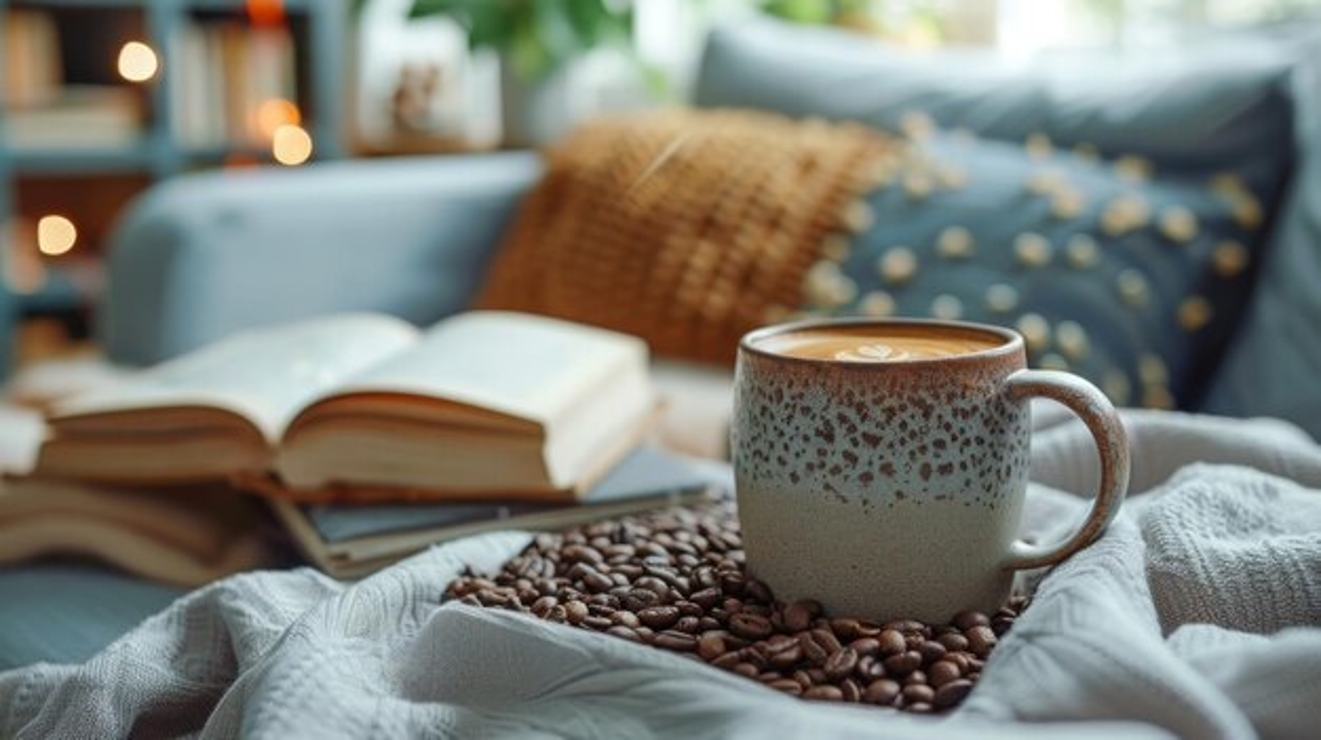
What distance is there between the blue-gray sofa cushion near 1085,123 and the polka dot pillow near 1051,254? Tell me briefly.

Approximately 0.18 m.

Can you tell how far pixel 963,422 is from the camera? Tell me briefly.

About 1.18 m from the camera.

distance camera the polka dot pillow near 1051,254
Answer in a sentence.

I'd estimate 1.81 m.

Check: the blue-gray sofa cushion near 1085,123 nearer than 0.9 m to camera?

no

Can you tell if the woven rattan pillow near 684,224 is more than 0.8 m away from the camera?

yes

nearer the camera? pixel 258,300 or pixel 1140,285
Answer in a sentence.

I'd say pixel 1140,285.

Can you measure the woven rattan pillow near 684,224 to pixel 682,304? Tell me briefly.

Around 0.08 m.

